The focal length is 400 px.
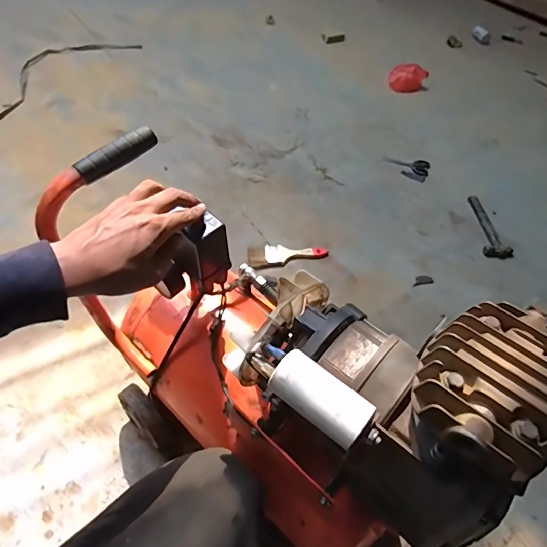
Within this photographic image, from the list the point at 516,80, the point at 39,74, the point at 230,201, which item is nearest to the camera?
the point at 230,201

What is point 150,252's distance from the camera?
0.369 metres

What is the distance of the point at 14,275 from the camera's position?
30.2cm

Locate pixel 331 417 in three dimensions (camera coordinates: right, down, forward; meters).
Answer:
(0.045, 0.111, 0.309)

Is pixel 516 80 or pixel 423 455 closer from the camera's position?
pixel 423 455

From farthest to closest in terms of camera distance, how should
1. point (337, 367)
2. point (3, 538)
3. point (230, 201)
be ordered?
point (230, 201), point (3, 538), point (337, 367)

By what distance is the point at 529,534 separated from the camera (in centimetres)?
68.4

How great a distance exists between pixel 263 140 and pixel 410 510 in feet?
4.168

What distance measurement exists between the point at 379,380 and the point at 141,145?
33.6 cm

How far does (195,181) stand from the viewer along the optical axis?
1.230 metres

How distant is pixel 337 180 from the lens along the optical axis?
1.299 metres

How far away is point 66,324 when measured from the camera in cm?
87.6

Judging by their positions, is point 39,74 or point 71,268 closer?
point 71,268

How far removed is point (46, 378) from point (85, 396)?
0.301ft

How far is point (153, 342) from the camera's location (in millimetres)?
600

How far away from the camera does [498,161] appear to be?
4.871 feet

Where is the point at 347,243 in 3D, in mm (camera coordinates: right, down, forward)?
(207, -84, 1123)

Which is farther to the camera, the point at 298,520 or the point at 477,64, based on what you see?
the point at 477,64

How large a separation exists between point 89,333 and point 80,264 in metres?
0.593

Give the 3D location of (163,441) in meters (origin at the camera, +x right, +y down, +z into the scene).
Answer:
(-0.187, 0.286, 0.684)

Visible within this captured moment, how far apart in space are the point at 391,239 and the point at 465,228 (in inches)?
8.88

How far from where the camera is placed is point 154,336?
1.972 ft

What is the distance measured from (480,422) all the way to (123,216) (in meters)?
0.323
